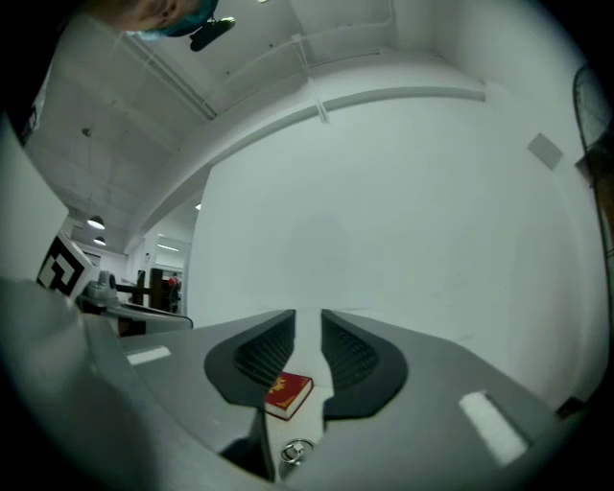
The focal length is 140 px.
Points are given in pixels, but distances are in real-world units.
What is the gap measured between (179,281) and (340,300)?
17.974ft

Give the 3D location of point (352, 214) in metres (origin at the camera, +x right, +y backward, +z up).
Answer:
(0.160, -0.495, 0.095)

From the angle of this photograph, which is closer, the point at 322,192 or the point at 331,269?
the point at 331,269

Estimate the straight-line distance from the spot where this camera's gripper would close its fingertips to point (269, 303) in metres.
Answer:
0.48

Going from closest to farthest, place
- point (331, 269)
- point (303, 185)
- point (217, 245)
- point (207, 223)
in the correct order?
point (331, 269) < point (303, 185) < point (217, 245) < point (207, 223)

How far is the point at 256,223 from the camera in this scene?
0.65 meters

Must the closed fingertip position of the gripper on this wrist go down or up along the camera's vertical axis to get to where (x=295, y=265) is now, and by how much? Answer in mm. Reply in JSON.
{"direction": "down", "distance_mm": 35}

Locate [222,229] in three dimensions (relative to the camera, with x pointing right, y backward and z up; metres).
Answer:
(-0.482, -0.750, 0.066)

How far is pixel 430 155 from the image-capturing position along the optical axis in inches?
17.00

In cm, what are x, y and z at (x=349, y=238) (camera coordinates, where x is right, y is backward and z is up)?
(14.3, -47.7, 1.0)

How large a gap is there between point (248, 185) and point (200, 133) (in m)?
2.03

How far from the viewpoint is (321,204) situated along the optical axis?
55.0 centimetres

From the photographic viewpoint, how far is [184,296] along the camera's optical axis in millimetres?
3227

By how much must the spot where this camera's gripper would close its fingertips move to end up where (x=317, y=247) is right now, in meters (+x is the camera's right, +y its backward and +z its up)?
(0.041, -0.405, 0.030)

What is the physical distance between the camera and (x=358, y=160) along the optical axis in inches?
21.40

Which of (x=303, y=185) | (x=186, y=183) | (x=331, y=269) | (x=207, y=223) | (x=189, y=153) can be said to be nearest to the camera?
(x=331, y=269)

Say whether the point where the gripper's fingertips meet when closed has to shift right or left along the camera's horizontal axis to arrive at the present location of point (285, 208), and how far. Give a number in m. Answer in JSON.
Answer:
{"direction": "left", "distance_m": 0.087}

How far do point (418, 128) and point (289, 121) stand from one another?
75.5 cm

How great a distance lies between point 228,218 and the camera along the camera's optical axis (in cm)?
75.1

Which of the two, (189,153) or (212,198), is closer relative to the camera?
(212,198)

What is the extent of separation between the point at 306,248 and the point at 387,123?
72.8cm

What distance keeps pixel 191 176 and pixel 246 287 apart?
1.33 meters

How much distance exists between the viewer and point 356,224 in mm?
480

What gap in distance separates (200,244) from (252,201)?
48.7 centimetres

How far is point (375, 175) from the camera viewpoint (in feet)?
1.64

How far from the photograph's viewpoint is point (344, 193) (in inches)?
20.75

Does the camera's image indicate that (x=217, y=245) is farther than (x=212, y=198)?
No
